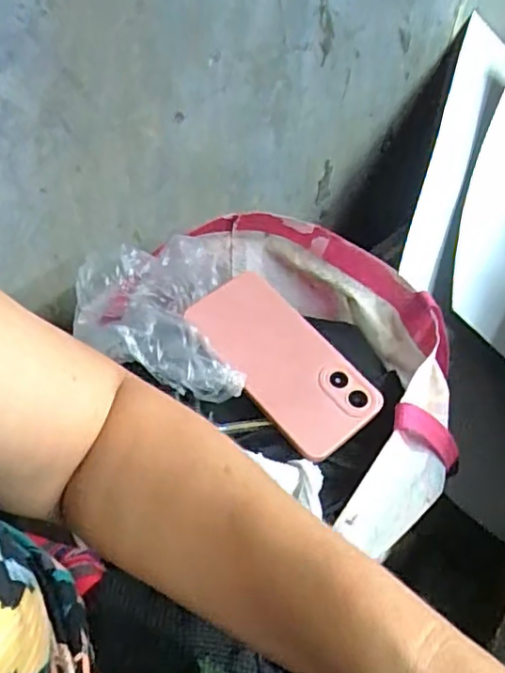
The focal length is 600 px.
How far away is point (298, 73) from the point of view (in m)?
0.698

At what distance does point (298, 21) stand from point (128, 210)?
0.271 meters

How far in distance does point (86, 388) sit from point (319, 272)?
0.321 m

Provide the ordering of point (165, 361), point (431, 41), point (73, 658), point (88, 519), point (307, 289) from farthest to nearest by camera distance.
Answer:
point (431, 41) → point (307, 289) → point (165, 361) → point (73, 658) → point (88, 519)

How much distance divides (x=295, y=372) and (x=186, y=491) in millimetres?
221

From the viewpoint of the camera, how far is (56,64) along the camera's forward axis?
486 millimetres

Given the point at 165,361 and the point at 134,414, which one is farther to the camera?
the point at 165,361

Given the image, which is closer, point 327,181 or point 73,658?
point 73,658

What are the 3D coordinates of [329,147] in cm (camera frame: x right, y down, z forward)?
(10.7, -26.0, 82.9)

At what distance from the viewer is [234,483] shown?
0.249 metres

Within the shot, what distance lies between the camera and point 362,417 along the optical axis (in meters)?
0.442

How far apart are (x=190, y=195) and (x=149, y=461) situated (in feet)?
1.502

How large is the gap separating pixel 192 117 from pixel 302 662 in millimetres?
551

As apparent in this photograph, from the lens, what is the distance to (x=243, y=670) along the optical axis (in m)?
0.345

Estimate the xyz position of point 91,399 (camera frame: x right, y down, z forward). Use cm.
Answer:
(-7.5, 2.9, 28.1)

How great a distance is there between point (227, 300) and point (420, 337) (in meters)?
0.167

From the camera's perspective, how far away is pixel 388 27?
32.30 inches

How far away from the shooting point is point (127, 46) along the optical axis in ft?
1.759

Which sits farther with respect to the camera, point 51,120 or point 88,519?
point 51,120

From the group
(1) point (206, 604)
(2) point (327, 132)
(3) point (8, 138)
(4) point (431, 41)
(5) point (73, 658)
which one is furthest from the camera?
(4) point (431, 41)

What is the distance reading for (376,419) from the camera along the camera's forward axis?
442mm

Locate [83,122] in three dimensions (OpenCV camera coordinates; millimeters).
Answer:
(-148, -188, 543)

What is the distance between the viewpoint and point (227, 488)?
24.8 cm
